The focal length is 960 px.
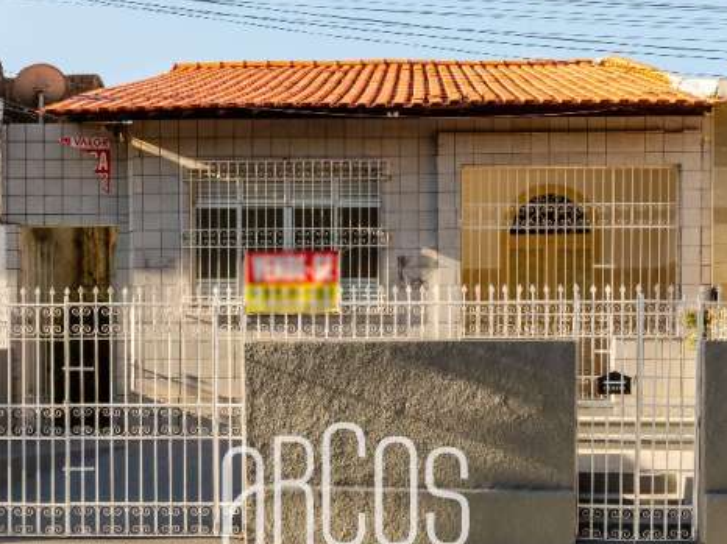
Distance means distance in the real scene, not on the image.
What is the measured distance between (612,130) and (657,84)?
1020 millimetres

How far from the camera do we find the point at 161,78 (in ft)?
38.8

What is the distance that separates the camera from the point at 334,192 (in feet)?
32.3

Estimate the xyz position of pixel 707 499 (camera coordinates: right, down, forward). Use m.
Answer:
(2.16, 1.43, 6.12)

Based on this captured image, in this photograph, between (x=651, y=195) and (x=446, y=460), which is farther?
(x=651, y=195)

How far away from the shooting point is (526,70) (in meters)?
12.1

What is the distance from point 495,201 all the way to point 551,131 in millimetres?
990

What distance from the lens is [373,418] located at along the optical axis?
6.23m

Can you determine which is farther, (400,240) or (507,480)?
(400,240)

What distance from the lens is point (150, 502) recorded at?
662 centimetres

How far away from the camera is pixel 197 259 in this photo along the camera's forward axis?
9831 mm

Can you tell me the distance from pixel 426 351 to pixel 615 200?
450cm

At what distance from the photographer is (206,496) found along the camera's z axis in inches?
292

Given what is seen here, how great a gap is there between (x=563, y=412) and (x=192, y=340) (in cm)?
472

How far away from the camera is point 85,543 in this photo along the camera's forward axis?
6472 millimetres

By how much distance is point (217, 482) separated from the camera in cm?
643

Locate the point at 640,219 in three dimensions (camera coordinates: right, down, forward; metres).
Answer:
(2.84, -0.55, 9.83)

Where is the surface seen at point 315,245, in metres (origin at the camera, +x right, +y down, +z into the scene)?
(-0.49, -0.27, 9.83)

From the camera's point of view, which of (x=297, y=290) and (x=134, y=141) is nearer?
(x=297, y=290)

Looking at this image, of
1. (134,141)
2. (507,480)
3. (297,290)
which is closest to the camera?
(507,480)

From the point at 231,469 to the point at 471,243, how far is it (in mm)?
4645

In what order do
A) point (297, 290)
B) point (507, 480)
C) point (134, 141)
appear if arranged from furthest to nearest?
point (134, 141), point (297, 290), point (507, 480)

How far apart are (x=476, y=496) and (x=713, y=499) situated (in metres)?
1.48
